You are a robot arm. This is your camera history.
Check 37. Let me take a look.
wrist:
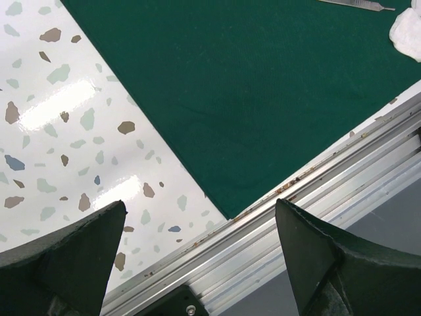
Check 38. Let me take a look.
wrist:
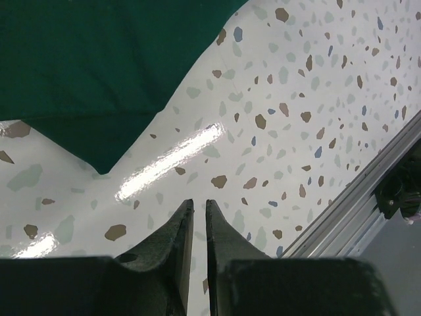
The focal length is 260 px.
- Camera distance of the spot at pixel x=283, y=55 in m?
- 0.309 m
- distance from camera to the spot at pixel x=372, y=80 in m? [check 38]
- 0.407 m
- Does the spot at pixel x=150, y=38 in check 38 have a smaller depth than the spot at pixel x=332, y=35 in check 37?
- yes
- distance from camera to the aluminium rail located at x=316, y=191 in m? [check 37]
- 0.368 m
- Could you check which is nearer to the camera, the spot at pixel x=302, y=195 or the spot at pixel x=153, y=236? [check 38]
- the spot at pixel x=153, y=236
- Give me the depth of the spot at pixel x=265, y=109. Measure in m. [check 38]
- 0.305 m
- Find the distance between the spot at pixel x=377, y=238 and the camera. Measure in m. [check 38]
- 0.456 m
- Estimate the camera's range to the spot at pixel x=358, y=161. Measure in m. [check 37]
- 0.373 m
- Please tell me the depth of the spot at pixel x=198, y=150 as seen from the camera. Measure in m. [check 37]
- 0.316 m
